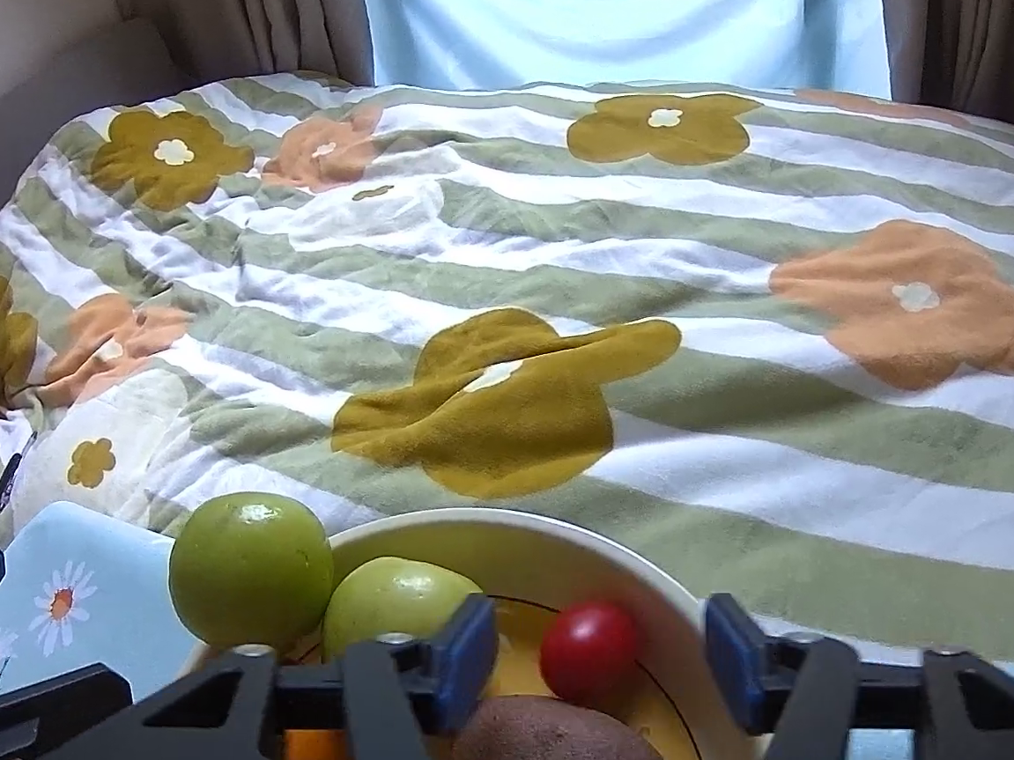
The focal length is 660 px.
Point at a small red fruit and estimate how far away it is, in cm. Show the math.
Location: (592, 640)
Opposite edges: (539, 653), (637, 653)
Span in pixels = 637 - 539 = 98 px
True span ≈ 3.0 cm
Distance = focal length · true span / span in pixels = 660 · 3.0 / 98 = 20.2 cm
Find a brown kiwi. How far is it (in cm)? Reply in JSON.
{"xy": [519, 740], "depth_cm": 16.3}
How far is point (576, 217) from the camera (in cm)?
74.6
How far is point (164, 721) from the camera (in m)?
0.07
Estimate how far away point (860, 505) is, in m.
0.45
